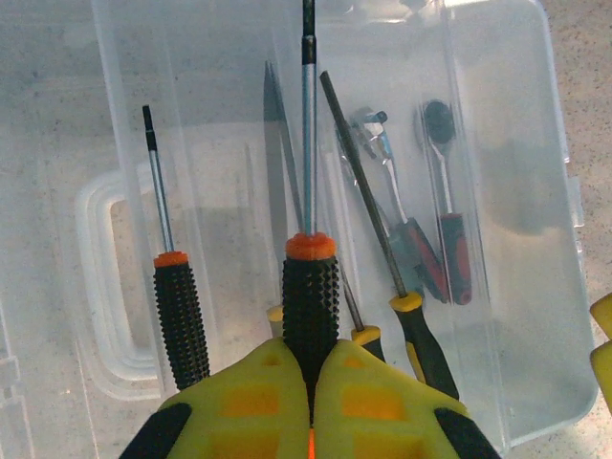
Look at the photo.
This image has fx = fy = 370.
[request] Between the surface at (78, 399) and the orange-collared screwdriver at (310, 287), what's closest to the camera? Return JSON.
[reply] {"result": "orange-collared screwdriver at (310, 287)"}
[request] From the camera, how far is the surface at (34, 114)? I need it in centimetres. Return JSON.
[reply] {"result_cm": 21.4}
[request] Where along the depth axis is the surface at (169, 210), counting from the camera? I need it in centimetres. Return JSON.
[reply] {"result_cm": 23.2}
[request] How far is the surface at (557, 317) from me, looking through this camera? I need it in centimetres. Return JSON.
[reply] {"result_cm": 24.5}
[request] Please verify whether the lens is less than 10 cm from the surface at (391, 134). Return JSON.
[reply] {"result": false}
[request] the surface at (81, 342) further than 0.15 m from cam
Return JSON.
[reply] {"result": true}
